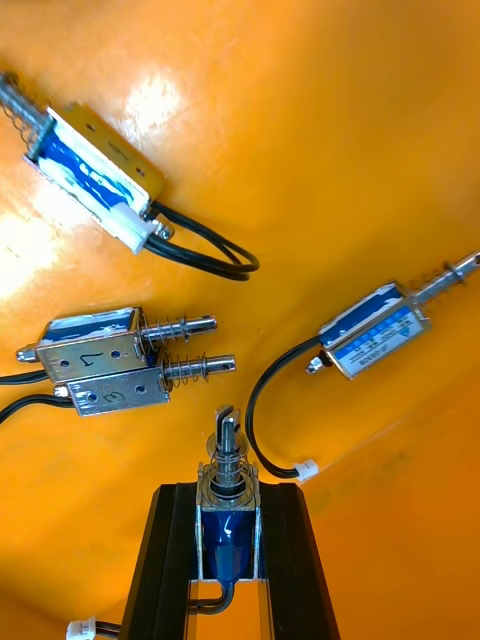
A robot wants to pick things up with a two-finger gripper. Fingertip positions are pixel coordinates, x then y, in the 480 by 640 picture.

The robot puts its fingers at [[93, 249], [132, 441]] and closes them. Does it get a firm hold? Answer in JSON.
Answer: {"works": true}

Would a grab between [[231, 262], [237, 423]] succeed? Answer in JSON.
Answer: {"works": false, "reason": "slips"}

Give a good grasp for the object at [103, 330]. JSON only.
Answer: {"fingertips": [[125, 278], [163, 414]]}

